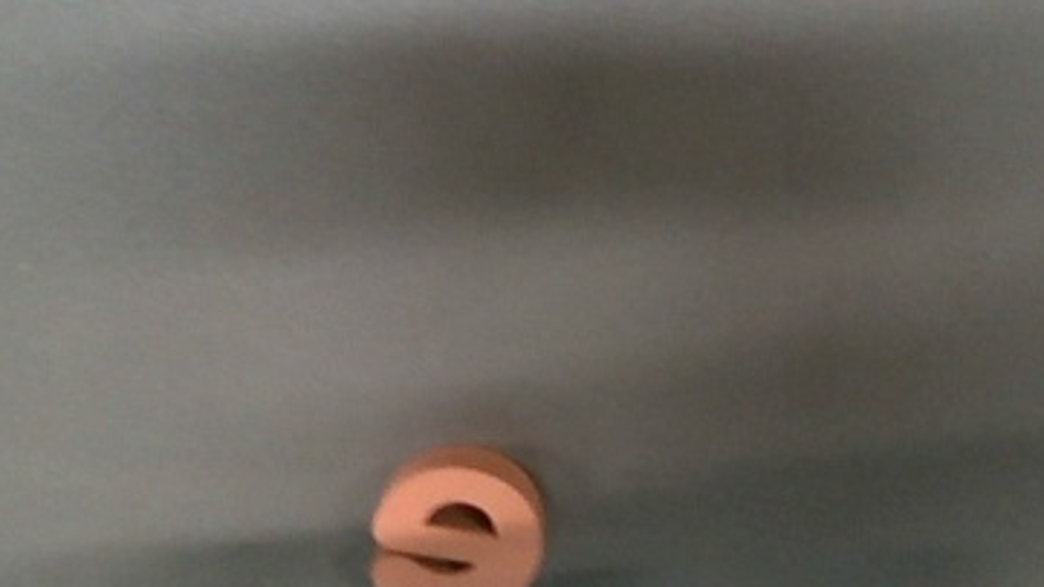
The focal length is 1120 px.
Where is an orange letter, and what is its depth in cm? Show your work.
Position in the image: (458, 527)
Edges: (374, 532), (542, 532)
Apparent size = 542 - 374 = 168 px
Actual size ≈ 2.5 cm
Distance from the camera = focal length * actual size / apparent size = 1120 * 2.5 / 168 = 16.7 cm
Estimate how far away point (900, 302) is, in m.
0.166
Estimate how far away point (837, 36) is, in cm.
15.5
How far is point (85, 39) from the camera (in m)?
0.152
